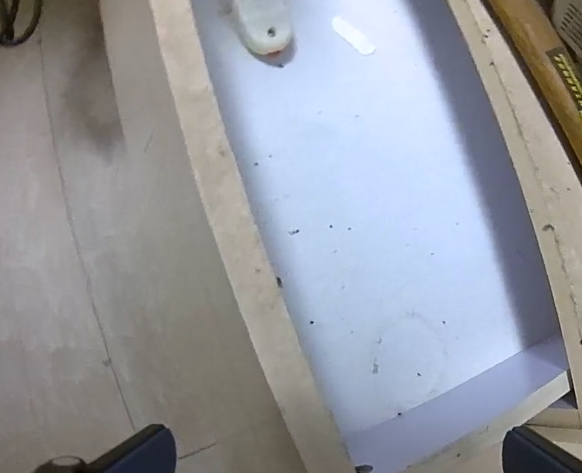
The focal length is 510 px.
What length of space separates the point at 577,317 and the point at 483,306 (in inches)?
1.86

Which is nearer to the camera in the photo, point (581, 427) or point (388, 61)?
point (581, 427)

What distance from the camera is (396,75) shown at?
0.239 meters

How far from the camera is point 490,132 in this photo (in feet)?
0.835

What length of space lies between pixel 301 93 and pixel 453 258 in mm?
103

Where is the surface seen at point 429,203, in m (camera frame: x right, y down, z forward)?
(0.064, -0.016, 0.229)

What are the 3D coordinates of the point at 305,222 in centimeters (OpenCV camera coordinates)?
(0.6, -0.6, 20.4)

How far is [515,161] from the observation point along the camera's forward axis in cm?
21.1

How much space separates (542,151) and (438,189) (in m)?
0.054

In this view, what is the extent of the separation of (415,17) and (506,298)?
159 millimetres

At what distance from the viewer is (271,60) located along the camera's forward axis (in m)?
0.214

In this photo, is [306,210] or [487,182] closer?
[306,210]

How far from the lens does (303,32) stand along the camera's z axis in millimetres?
224

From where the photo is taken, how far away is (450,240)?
0.229 meters

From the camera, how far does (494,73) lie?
0.687 feet

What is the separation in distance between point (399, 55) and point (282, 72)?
6.7 centimetres

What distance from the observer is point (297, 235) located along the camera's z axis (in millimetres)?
201

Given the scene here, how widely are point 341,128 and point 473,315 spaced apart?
10.6 cm

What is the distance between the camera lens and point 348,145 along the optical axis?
219 millimetres

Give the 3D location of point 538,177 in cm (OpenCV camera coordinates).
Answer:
(10.8, -2.9, 20.3)
